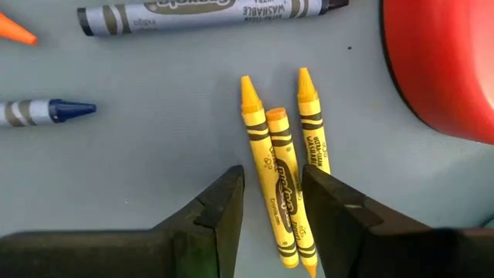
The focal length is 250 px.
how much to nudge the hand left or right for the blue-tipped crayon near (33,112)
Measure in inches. left by 3
